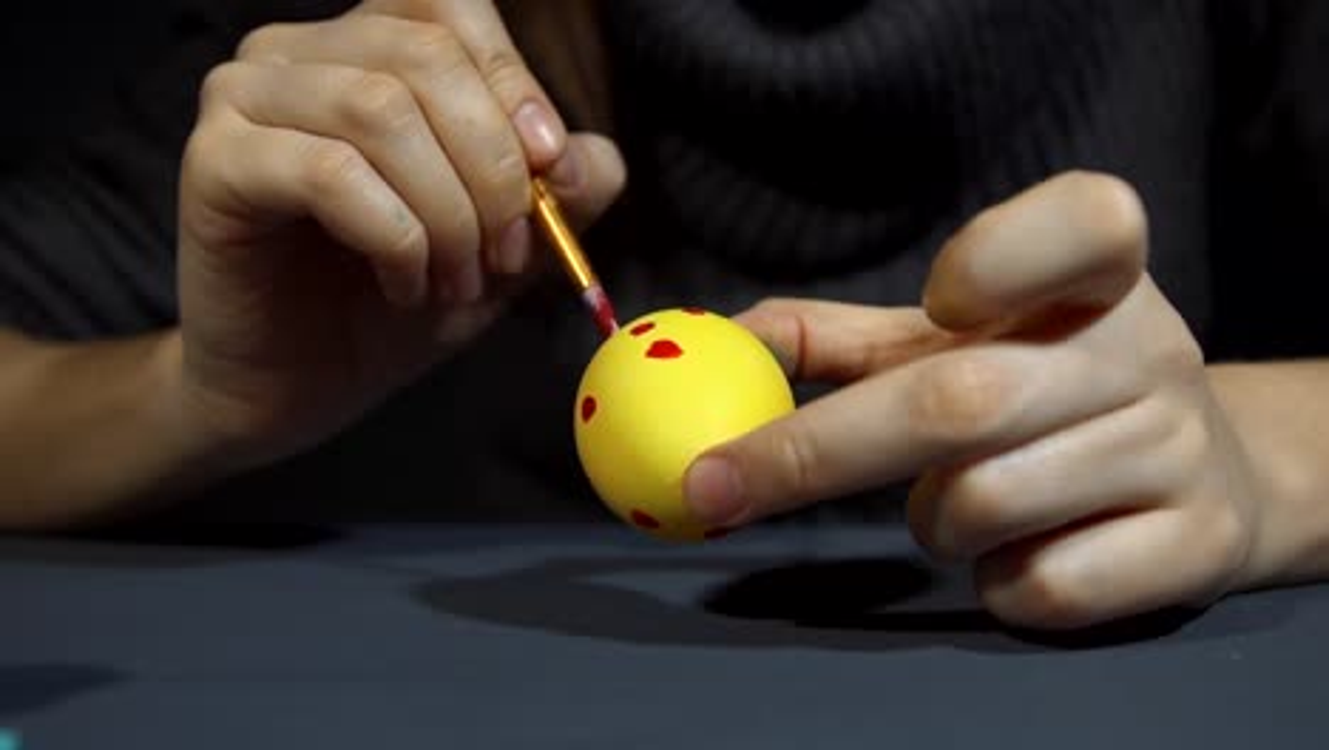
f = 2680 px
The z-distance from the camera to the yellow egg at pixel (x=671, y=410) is 0.519 m.
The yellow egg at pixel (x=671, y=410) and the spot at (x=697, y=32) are 0.207 m apart.
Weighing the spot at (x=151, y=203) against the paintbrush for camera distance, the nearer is the paintbrush.
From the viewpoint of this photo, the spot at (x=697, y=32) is 0.702 m away.
